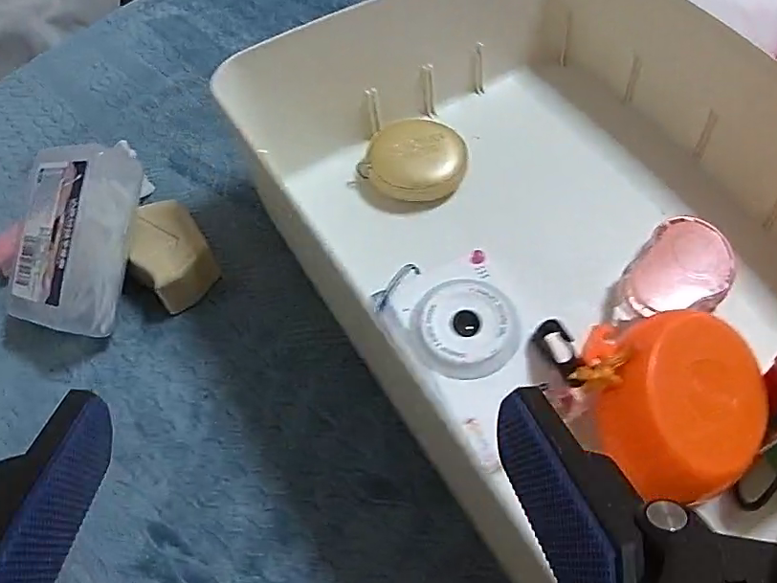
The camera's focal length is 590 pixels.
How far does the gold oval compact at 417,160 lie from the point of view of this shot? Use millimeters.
303 mm.
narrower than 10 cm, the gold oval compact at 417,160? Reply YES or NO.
YES.
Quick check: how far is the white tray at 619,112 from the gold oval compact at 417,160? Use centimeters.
14.0 cm.
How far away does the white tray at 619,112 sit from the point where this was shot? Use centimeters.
32.0 cm.
